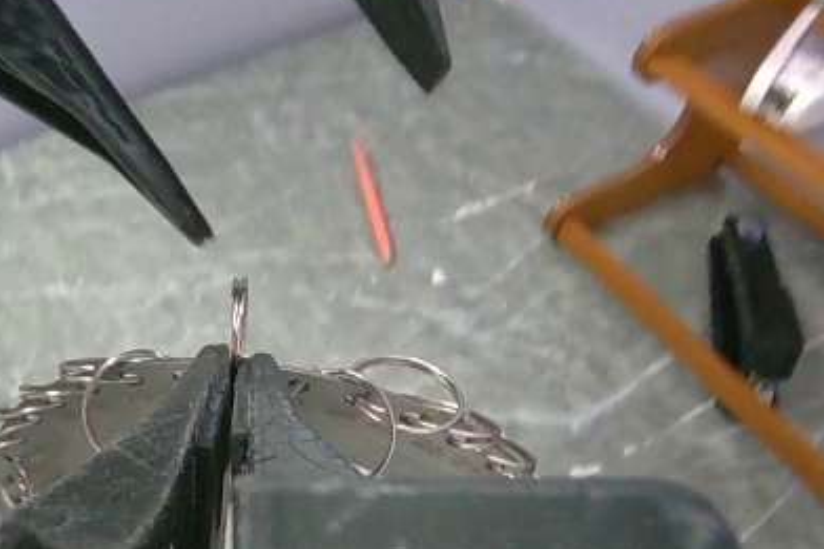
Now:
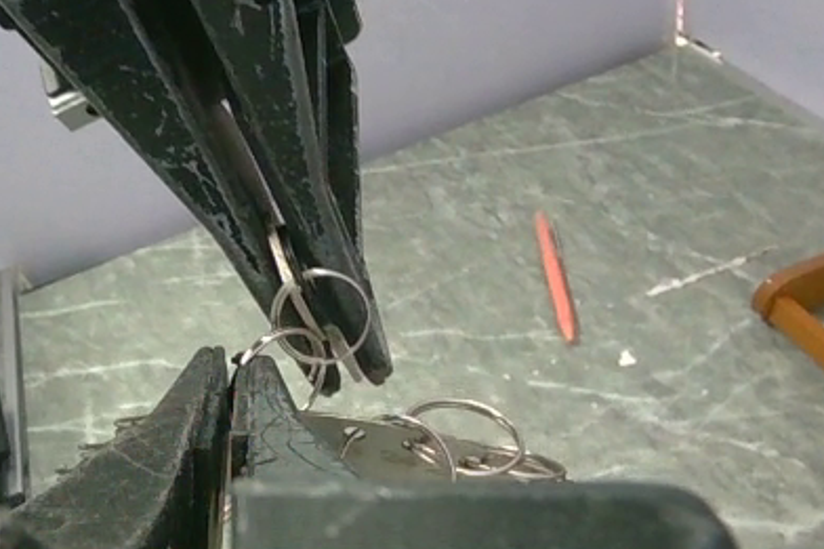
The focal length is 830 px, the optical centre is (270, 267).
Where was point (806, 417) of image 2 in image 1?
[586, 323]
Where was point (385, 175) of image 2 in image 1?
[205, 98]
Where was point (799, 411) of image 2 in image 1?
[581, 318]
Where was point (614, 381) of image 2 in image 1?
[428, 298]
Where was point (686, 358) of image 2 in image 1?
[488, 275]
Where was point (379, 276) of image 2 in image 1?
[204, 200]
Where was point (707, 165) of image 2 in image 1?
[500, 97]
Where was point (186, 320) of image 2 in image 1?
[3, 248]
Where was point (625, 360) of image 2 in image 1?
[436, 278]
